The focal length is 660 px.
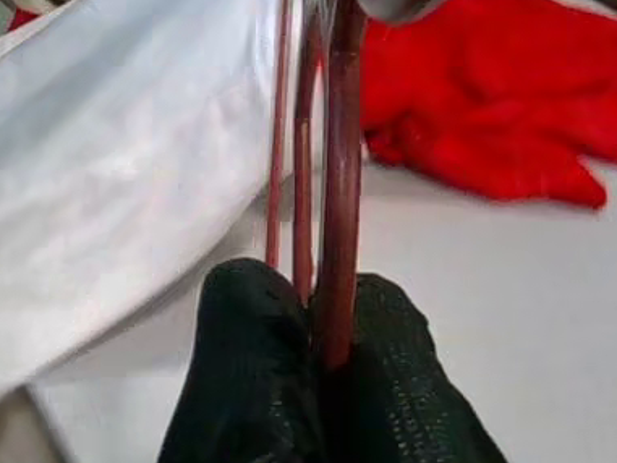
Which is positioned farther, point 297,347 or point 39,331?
point 39,331

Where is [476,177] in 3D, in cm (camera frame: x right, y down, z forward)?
(10.7, -3.4, 43.6)

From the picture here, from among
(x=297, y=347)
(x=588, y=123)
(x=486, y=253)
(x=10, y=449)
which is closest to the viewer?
(x=297, y=347)

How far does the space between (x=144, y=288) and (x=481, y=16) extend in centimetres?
40.8

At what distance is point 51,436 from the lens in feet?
0.816

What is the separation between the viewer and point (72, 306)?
26.5 cm

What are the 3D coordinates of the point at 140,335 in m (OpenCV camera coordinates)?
(-0.076, 0.047, 0.289)

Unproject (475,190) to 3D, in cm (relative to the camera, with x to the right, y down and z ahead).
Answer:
(10.5, -2.6, 43.2)

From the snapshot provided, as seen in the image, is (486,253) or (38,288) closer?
(38,288)

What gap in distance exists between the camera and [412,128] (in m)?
0.433

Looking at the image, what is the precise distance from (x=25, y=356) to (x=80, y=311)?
0.028m

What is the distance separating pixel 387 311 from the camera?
3.04 inches

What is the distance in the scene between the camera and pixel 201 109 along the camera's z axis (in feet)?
0.848

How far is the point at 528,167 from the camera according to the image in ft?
1.489

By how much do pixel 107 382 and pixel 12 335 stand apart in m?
0.043

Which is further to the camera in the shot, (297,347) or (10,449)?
(10,449)

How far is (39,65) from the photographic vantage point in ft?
0.911

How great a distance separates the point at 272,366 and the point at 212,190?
20.7 cm

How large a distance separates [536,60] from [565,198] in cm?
15.1

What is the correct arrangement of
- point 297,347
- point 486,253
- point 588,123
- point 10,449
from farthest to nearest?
point 588,123 → point 486,253 → point 10,449 → point 297,347

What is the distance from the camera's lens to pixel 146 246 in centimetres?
26.8

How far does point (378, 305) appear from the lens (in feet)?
0.257

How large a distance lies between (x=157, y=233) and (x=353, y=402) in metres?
0.212
